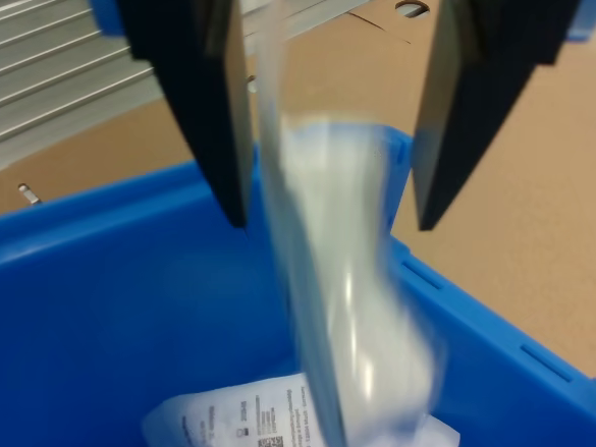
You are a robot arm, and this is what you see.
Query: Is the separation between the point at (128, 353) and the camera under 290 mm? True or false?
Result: True
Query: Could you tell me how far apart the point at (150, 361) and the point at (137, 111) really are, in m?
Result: 0.266 m
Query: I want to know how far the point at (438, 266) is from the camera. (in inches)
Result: 13.9 in
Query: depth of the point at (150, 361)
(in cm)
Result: 23.9 cm
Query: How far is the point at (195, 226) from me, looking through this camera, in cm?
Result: 21.4 cm
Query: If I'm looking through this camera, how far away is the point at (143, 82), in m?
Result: 0.490 m
